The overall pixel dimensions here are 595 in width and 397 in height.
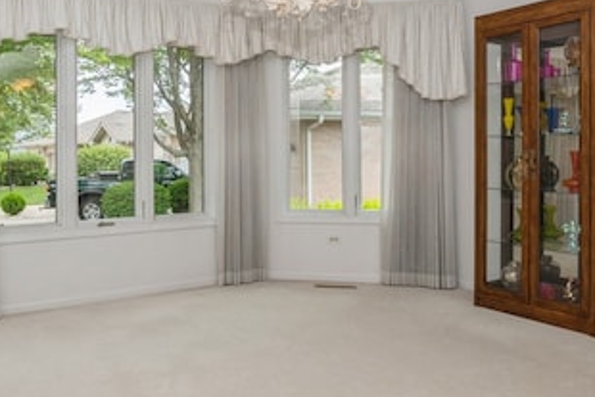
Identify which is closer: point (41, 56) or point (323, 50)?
point (41, 56)

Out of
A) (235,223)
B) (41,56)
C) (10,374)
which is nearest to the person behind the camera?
(10,374)

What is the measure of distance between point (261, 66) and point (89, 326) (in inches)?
107

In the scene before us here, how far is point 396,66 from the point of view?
5.24 m

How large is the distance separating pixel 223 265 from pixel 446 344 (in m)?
2.14

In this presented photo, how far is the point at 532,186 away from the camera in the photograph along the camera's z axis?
4.42 metres

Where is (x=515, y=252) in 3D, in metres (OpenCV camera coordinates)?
(1.56, 0.38, 4.63)

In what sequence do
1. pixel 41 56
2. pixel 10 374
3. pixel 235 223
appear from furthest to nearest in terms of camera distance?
1. pixel 235 223
2. pixel 41 56
3. pixel 10 374

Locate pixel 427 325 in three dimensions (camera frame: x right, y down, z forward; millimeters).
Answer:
(860, 851, 4295)

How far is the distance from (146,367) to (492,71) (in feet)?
10.8

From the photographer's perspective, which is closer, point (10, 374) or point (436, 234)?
point (10, 374)

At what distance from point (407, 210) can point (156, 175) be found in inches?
86.2

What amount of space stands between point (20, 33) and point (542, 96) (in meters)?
3.67

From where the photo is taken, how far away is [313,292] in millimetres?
5140

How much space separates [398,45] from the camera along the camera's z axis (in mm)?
5190

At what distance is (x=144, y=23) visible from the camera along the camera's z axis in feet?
15.5

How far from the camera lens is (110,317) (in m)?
4.27

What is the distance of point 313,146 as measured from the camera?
18.6 ft

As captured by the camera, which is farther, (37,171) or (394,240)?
(394,240)

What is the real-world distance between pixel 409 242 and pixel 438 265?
300 mm

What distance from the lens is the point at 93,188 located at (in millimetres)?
4831

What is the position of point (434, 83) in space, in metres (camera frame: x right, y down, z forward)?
(1.12, -0.96, 5.15)

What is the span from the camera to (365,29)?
5268 millimetres
